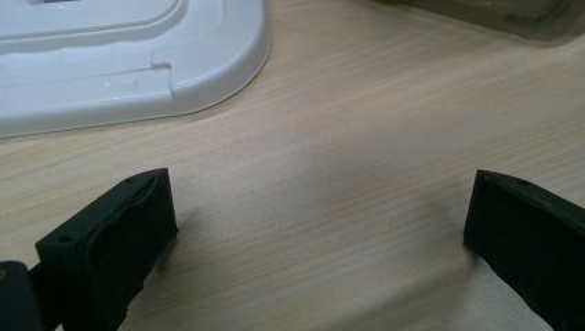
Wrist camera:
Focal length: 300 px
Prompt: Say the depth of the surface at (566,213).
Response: It's about 6.1 cm away.

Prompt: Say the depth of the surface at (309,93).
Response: It's about 12.4 cm away.

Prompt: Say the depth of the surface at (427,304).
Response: It's about 8.9 cm away.

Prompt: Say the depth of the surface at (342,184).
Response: It's about 10.6 cm away.

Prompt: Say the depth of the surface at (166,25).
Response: It's about 12.8 cm away.

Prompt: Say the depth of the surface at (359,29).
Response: It's about 14.0 cm away.

